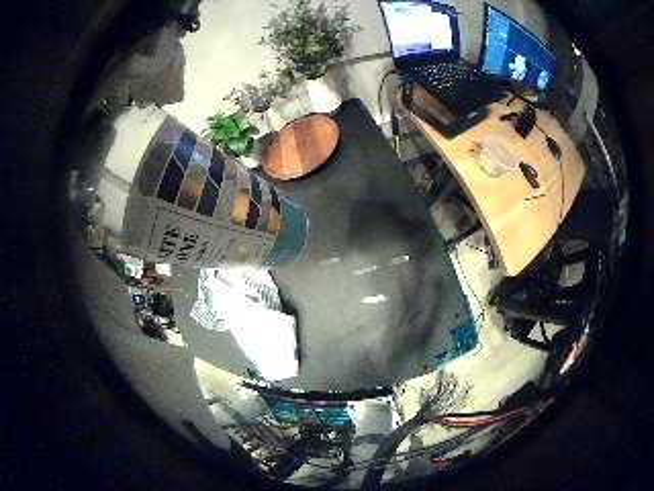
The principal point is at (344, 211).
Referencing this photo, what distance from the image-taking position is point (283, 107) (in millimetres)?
536

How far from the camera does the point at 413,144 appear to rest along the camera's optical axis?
3.333 ft

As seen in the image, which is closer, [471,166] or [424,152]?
[471,166]

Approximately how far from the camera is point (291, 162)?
0.42 m

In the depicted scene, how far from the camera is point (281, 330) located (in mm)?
243

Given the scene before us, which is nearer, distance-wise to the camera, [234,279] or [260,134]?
[234,279]

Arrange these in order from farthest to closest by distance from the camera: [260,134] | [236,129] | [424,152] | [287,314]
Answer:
1. [424,152]
2. [260,134]
3. [236,129]
4. [287,314]

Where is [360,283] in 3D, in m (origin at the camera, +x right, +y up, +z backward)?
(0.027, -0.158, -0.298)

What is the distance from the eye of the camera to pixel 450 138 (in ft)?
1.29

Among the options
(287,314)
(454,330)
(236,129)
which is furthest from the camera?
(236,129)

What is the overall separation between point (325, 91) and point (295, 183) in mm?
309

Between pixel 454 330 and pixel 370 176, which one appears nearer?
pixel 454 330

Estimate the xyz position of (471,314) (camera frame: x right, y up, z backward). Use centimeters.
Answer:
(25.9, -22.5, -22.0)

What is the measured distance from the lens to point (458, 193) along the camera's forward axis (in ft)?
3.31

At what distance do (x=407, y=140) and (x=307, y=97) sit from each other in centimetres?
72.4

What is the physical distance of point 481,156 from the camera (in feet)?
1.07

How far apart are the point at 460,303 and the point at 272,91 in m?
0.73

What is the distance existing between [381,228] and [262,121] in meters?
0.53

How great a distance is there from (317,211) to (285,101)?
1.621ft

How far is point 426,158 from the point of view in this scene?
116.5 centimetres

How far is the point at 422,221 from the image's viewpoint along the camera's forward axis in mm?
317

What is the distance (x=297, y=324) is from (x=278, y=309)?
0.176ft

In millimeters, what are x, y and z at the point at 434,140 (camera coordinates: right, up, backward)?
(263, 203, -407)
